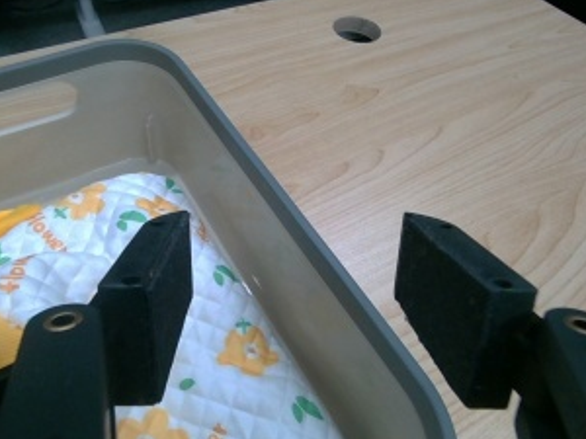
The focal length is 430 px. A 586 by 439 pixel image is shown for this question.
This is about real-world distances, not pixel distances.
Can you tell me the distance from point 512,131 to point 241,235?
0.263 m

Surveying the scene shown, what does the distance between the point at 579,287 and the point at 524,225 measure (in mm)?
51

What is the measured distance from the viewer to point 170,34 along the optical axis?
39.1 centimetres

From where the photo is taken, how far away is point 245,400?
7.14 inches

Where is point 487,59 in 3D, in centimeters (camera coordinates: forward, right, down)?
(43.1, 18.8, -15.7)

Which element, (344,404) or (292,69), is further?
(292,69)

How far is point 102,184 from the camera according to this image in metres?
0.226

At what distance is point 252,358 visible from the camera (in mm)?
197

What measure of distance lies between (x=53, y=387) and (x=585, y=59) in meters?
0.547

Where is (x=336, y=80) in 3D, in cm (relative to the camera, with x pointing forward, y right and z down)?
(38.0, 3.8, -12.3)

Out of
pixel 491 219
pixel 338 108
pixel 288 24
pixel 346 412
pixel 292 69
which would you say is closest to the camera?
pixel 346 412

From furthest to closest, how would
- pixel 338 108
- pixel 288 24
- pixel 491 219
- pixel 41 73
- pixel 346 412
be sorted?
pixel 288 24 → pixel 338 108 → pixel 491 219 → pixel 41 73 → pixel 346 412

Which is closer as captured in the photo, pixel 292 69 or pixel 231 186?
pixel 231 186

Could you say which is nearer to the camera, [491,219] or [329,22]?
[491,219]

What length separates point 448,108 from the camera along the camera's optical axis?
378mm

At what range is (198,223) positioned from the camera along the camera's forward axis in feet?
0.780

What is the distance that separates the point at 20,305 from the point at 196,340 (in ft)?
0.251

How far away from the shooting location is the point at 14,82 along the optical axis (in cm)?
20.8

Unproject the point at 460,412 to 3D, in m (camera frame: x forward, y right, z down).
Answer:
(0.228, 0.086, 0.101)

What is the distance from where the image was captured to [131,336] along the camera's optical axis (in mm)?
71

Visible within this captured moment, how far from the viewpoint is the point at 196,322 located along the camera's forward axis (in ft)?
0.658

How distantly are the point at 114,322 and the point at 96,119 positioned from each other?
218 mm

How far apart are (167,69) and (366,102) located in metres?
0.190
